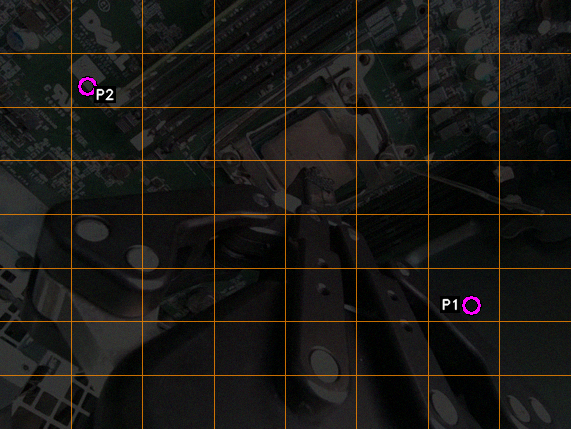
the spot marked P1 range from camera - 18.3 centimeters
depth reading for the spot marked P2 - 17.0 centimeters
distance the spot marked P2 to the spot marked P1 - 22.3 centimeters
